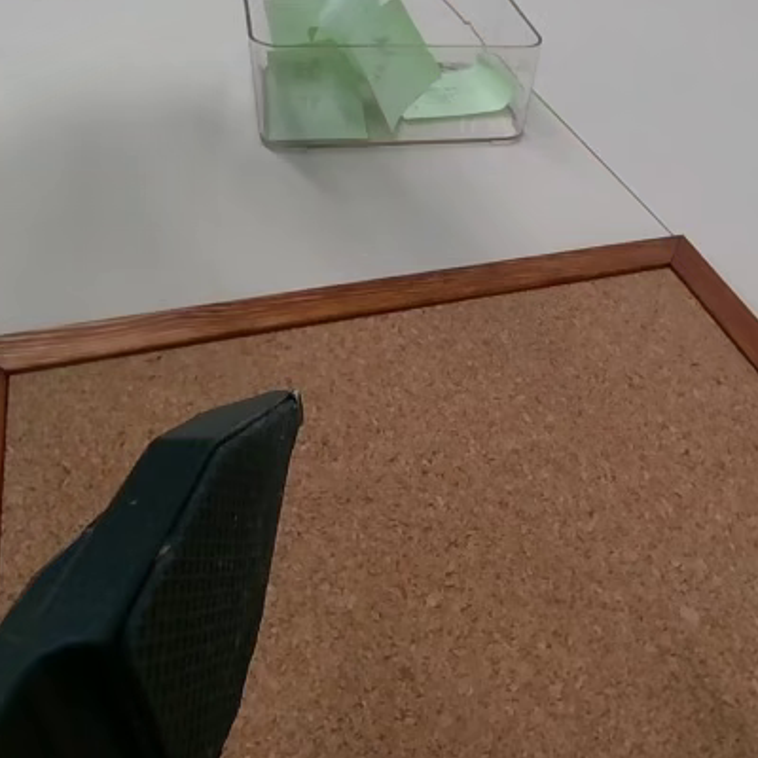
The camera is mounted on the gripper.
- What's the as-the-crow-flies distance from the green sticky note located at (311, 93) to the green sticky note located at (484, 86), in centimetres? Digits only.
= 9.6
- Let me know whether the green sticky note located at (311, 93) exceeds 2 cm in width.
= Yes
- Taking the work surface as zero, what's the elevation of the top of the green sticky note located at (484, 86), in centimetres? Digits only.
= 2.7
